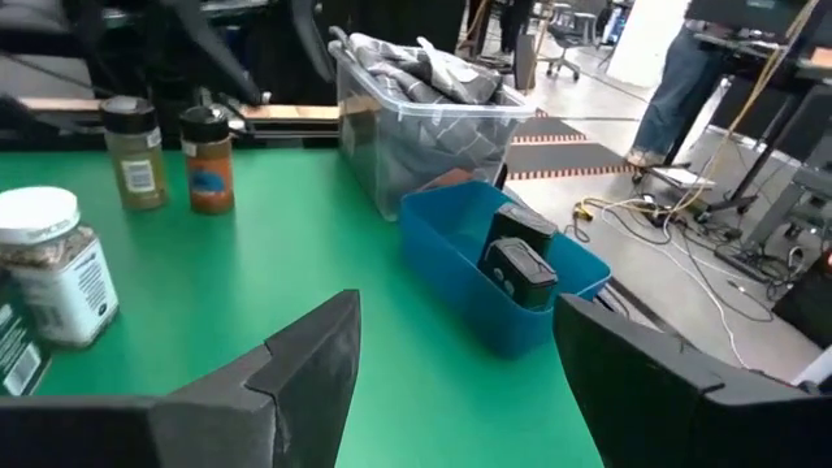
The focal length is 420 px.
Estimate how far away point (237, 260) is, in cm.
40.2
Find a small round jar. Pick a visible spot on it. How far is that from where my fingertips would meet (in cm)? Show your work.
Where the fingertips would meet: pixel (463, 308), depth ≈ 10.9 cm
Small round jar: pixel (53, 260), depth ≈ 25.5 cm
Ahead = object depth − fingertip depth = 25.5 − 10.9 = 14.6 cm
Right of the fingertips ≈ -23.6 cm
Down from the fingertips ≈ -0.4 cm
Distance = √(ahead² + right² + down²) = √(14.6² + (-23.6)² + (-0.4)²) = 27.8 cm
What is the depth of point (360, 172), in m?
0.55
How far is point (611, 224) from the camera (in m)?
2.37
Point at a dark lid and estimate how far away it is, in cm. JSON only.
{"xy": [203, 122], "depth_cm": 40.1}
